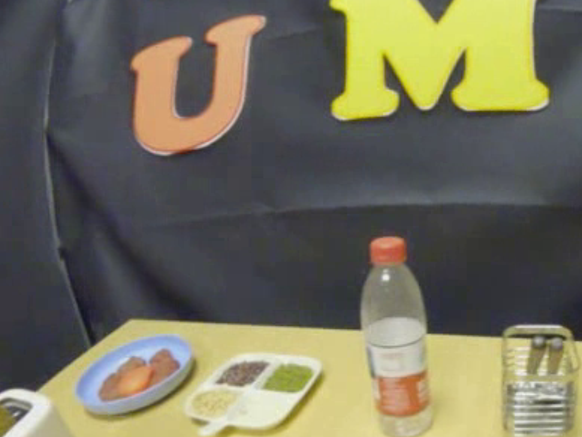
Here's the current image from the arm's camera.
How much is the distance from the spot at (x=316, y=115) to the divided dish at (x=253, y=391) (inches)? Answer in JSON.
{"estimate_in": 21.0}
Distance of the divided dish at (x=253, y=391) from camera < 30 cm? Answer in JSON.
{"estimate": false}
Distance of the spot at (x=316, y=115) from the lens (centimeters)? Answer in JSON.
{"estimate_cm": 85.9}
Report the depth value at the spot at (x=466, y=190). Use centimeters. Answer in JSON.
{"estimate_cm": 75.1}
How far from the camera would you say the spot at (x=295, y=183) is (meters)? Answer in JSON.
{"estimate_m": 0.889}
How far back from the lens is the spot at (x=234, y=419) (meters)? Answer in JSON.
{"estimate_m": 0.537}
